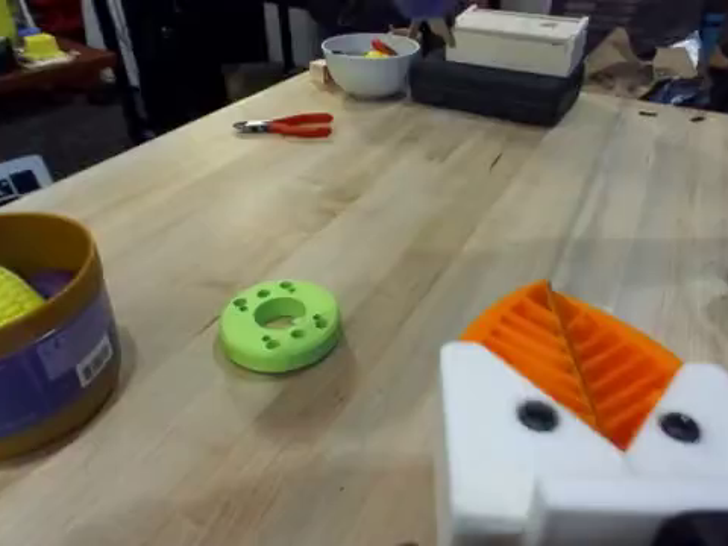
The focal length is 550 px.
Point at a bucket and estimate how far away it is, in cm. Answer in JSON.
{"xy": [9, 364], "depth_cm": 28.9}
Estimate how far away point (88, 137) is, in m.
3.044
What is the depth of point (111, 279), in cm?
47.6
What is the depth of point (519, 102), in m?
0.779
